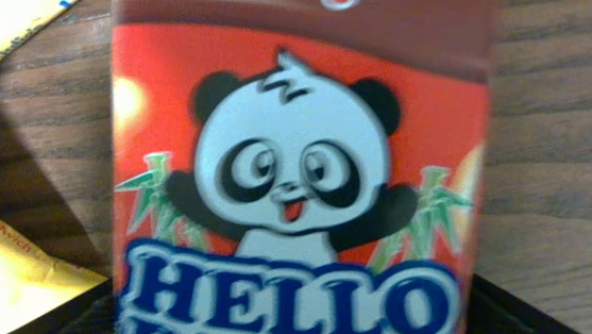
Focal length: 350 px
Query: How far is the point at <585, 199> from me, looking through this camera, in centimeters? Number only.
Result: 9.5
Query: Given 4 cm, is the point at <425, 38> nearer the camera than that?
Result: Nope
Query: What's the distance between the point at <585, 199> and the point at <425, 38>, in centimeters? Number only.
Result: 7.9
